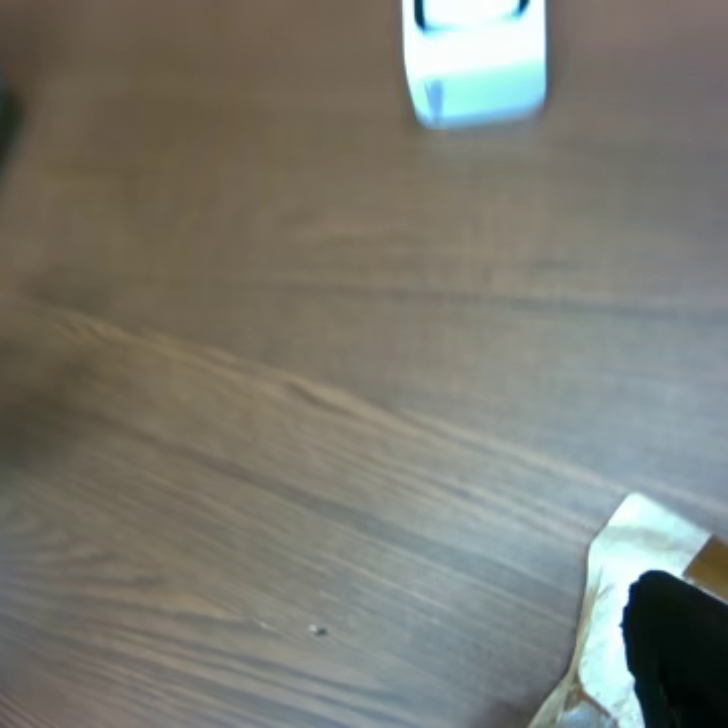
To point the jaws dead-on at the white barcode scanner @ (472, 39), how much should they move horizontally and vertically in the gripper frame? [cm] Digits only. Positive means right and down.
[9.7, -8.5]
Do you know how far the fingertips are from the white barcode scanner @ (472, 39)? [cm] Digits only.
40.2
